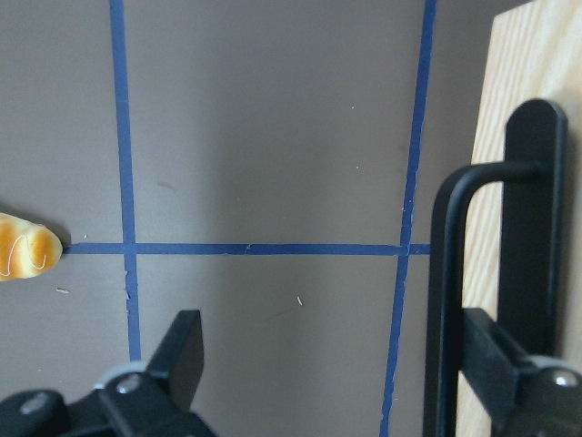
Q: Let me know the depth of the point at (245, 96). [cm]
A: 33.6
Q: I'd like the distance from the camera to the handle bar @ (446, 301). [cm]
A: 13.6
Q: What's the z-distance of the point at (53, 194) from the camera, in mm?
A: 341
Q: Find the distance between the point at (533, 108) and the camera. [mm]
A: 149
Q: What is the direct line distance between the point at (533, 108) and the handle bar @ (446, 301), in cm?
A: 7.5
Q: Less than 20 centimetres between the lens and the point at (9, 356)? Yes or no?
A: no
